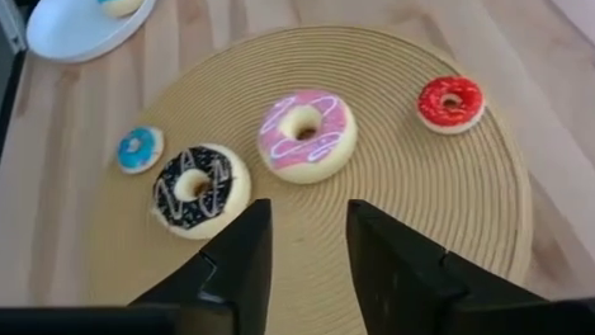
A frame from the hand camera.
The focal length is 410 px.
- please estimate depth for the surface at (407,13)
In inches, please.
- 15.6 in
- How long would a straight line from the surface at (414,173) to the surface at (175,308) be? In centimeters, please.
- 29.9 cm
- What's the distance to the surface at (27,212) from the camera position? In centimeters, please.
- 40.9 cm
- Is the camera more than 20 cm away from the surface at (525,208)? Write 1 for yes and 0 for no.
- 1
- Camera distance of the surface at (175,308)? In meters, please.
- 0.036 m
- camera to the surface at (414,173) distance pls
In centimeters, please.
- 31.8 cm
